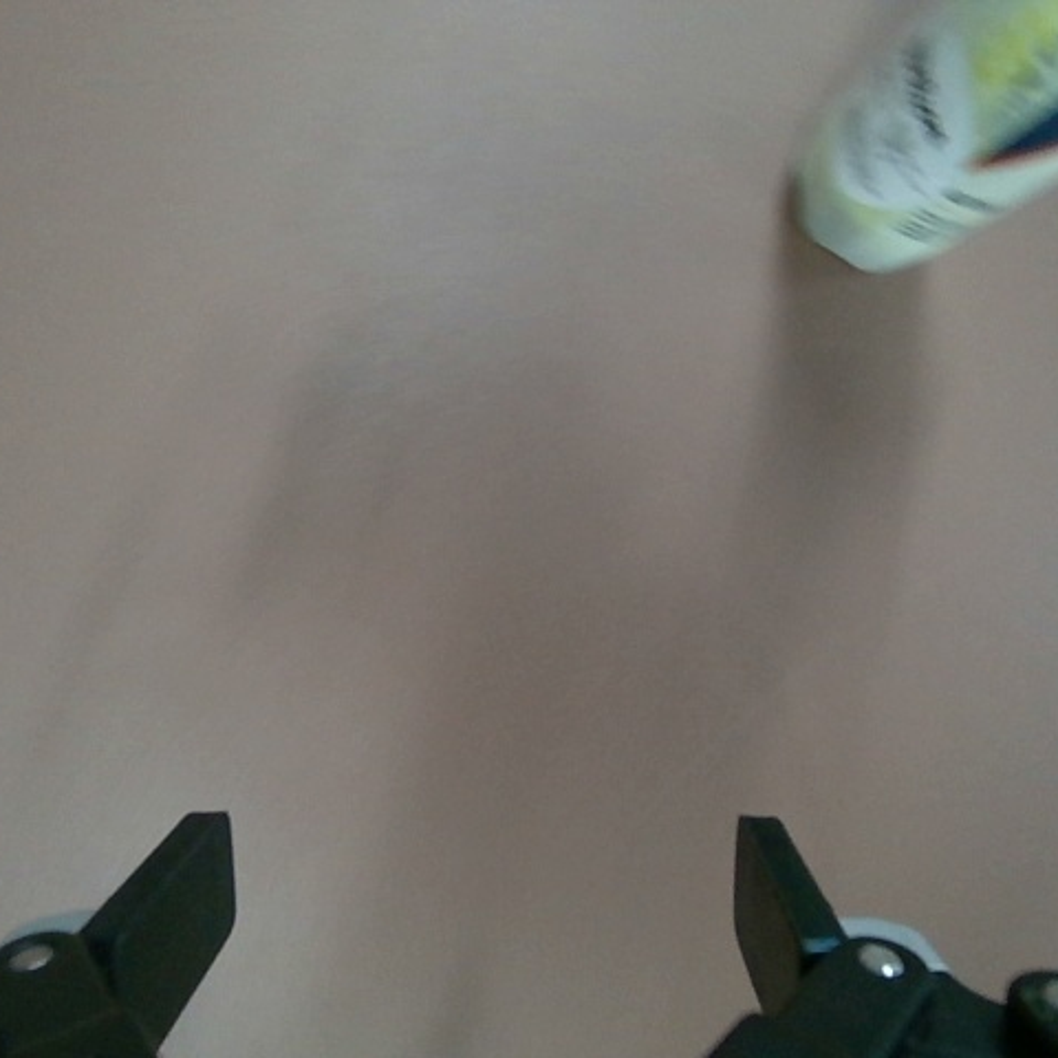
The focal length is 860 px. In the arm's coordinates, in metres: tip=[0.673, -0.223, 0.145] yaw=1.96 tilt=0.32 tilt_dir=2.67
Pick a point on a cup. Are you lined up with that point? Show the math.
Cup: pixel (973, 133)
Going straight down, the gripper lands at: (409, 761)
Offset right in the picture: about 0.174 m
Offset up in the picture: about 0.206 m
Picture right, in the arm's axes = (cos(yaw), sin(yaw)) = (cos(1.96), sin(1.96)) = (-0.379, 0.925)
Picture up, in the arm's axes = (-sin(yaw), cos(yaw)) = (-0.925, -0.379)
Move = offset right * picture right + offset up * picture up = 0.174 * (-0.379, 0.925) + 0.206 * (-0.925, -0.379) = (-0.256, 0.083) m
Target = tip + move = (0.673, -0.223) + (-0.256, 0.083) = (0.417, -0.140) m
Distance to move = sqrt((-0.256)^2 + 0.083^2) = 0.269 m
Lined up (within 0.02 m)? 0.269 >= 0.02, so no
